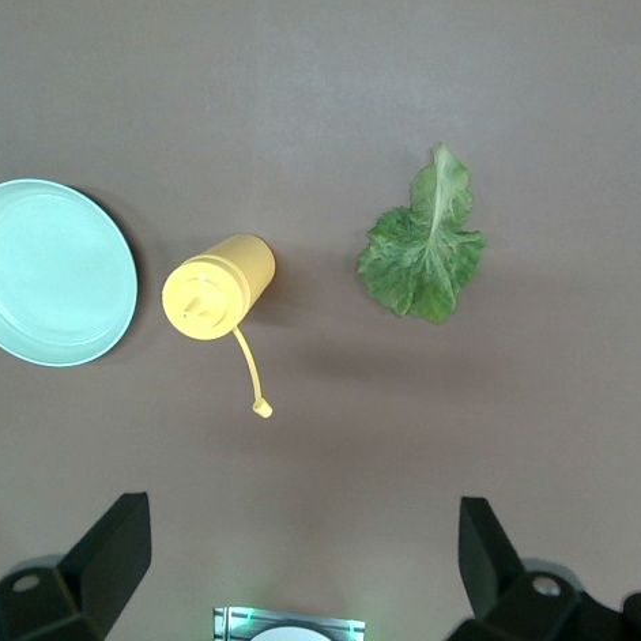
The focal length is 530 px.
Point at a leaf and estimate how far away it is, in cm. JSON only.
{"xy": [418, 260], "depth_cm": 53.0}
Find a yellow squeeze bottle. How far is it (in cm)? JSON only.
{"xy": [212, 290], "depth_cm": 38.7}
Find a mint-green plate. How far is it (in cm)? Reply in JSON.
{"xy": [44, 267], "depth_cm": 56.3}
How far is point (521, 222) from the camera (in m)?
0.528
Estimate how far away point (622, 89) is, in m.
0.489
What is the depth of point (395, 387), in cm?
58.5
